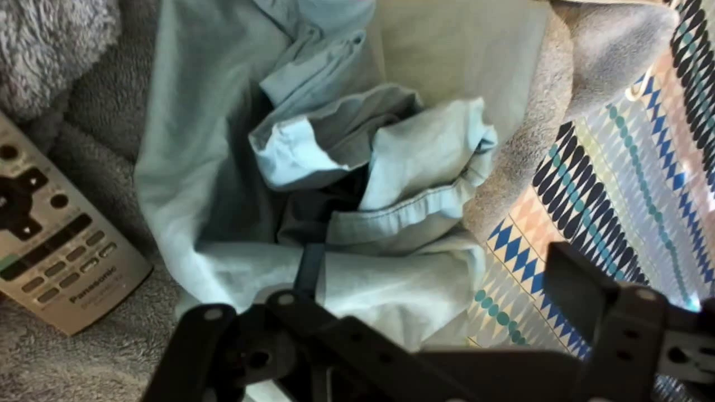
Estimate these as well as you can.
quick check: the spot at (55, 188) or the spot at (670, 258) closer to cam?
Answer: The spot at (55, 188).
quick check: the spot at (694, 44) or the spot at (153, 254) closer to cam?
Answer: The spot at (153, 254).
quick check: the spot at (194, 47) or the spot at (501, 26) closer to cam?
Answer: The spot at (194, 47).
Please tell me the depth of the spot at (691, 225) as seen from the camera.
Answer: Around 76.5cm.
